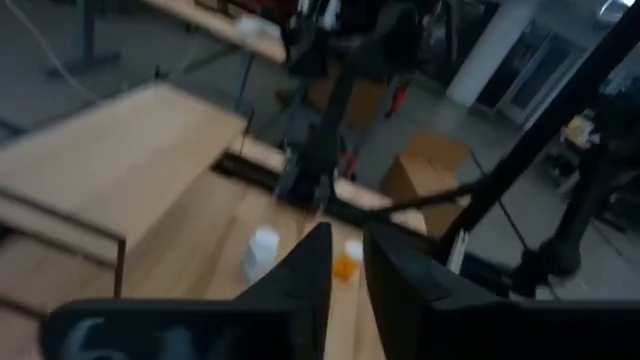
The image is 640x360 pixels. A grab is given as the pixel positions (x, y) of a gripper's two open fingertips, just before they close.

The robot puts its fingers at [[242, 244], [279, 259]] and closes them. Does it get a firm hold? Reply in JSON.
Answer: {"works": true}

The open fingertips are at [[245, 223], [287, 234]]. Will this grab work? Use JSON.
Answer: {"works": false, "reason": "misses"}

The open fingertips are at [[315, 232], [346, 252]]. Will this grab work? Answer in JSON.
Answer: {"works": false, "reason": "finger_hits_object"}

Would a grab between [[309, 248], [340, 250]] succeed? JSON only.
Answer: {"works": false, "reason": "finger_hits_object"}

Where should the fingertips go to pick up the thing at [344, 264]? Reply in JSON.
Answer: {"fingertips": [[331, 251], [364, 269]]}

